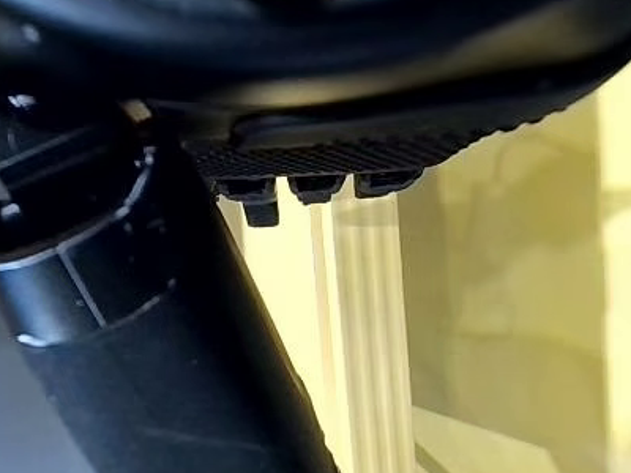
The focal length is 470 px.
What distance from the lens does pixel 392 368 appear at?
299 millimetres

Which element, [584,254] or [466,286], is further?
[466,286]

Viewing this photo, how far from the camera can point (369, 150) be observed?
8.5 centimetres

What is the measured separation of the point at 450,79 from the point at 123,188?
1.80 inches

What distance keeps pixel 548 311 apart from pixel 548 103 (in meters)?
0.570

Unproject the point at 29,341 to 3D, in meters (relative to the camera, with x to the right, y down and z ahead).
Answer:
(-0.042, 0.015, 0.064)

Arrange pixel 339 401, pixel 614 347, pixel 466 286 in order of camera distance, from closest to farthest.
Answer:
pixel 339 401
pixel 614 347
pixel 466 286

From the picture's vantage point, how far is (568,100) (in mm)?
78

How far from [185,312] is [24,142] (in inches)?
1.22

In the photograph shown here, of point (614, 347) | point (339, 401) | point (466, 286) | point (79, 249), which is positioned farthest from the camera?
point (466, 286)

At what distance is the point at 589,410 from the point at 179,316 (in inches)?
23.83

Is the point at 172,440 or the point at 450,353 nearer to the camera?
the point at 172,440

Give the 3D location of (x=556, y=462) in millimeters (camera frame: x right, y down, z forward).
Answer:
(286, 272, 580)

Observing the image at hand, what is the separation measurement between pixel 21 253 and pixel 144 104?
0.025 metres

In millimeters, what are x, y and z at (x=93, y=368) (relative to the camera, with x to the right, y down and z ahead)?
(-32, 19, 64)

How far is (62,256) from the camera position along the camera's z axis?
0.059 metres

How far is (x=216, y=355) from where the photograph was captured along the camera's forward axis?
0.072m

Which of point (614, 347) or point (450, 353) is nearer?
point (614, 347)

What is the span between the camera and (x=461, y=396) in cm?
69.8

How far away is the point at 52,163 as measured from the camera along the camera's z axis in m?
0.060

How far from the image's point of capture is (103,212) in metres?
0.062

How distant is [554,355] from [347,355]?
0.402 meters

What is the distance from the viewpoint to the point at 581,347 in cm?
55.4
